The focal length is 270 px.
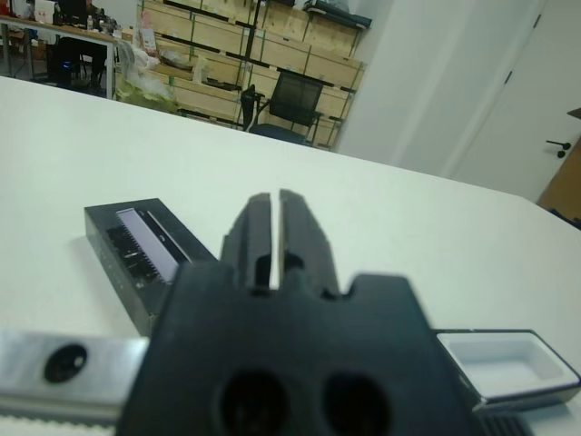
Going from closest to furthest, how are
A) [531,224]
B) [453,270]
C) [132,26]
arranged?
[453,270], [531,224], [132,26]

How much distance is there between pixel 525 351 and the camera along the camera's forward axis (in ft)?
0.634

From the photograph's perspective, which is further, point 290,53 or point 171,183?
point 290,53

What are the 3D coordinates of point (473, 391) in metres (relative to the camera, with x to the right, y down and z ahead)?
(0.109, 0.095, 0.144)

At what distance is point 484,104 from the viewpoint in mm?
2552

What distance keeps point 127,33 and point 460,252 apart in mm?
3712

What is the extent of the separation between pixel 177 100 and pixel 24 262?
8.618 feet

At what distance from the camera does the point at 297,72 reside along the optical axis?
232.8 centimetres

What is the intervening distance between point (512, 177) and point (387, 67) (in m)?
1.433

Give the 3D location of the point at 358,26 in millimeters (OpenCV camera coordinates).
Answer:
(807, -1861, 2578)

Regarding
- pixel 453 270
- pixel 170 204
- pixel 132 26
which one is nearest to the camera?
pixel 170 204

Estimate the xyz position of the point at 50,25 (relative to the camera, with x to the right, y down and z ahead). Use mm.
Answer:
(-2095, -1807, 2411)

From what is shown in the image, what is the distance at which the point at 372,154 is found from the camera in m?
2.777

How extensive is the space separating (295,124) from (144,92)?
4.313 feet

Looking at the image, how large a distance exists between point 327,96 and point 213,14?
4.144ft

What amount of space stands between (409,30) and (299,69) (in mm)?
996

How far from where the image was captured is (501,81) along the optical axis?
2.458 metres

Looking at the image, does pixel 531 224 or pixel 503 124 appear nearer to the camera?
pixel 531 224

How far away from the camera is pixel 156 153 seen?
14.83 inches

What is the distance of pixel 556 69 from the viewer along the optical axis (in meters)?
2.009

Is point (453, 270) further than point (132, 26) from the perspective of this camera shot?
No

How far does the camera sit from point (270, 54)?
7.922 ft

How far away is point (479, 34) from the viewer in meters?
2.295
